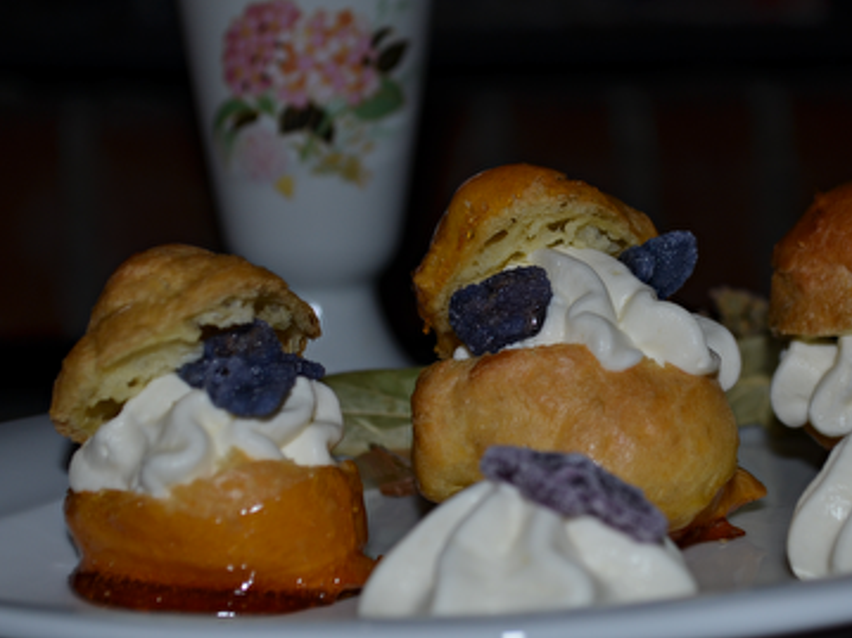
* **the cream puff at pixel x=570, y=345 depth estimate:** 31.7 centimeters
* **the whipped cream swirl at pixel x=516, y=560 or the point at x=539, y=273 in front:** the whipped cream swirl at pixel x=516, y=560
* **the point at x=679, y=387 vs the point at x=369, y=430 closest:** the point at x=679, y=387
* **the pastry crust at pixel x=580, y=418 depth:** 30.9 centimeters
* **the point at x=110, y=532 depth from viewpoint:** 30.2 centimeters
